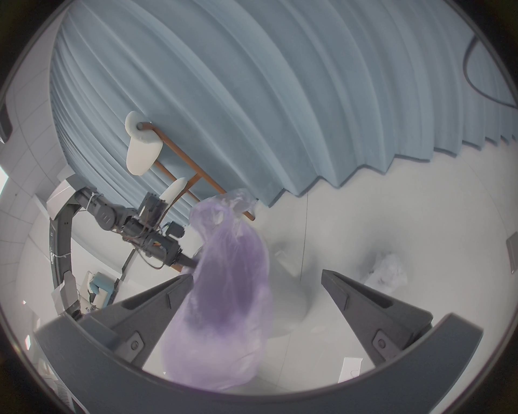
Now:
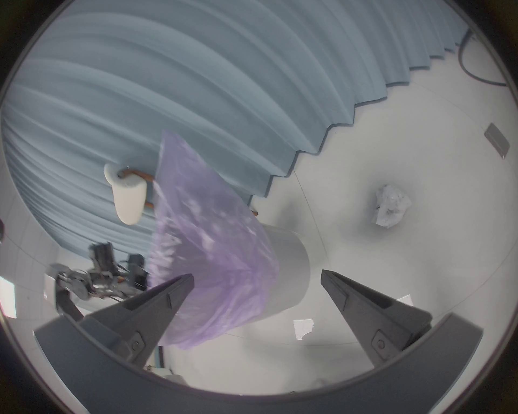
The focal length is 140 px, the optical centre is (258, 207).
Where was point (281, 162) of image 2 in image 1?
[298, 180]
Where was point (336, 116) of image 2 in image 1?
[372, 158]
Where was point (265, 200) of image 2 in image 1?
[267, 209]
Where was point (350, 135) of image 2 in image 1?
[377, 184]
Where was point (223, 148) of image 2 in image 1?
[247, 142]
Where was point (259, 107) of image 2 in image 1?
[299, 117]
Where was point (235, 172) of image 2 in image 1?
[249, 170]
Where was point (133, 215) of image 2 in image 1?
[141, 168]
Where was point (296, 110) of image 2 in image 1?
[334, 135]
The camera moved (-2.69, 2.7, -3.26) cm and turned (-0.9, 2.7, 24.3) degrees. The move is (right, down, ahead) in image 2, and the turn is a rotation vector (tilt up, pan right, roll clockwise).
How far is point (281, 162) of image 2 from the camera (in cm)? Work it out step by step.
Match in image 1: (298, 180)
Lens distortion: small
Corrected for the turn = (298, 180) rotated by (0.9, -2.7, -24.3) degrees = (276, 165)
Shift in x = 276 − 281 = -5 px, too small to triangulate
Depth by eye ≈ 64.6 cm
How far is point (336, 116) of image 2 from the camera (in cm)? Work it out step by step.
Match in image 1: (372, 158)
Lens distortion: too large to triangulate
Depth by eye ≈ 50.0 cm
